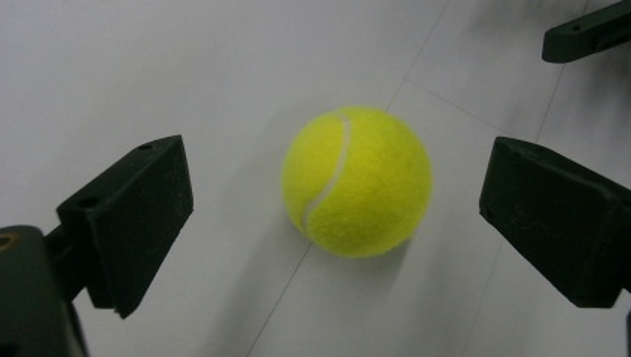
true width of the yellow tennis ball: 6 centimetres.
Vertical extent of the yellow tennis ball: 6 centimetres.
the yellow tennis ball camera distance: 12 centimetres.
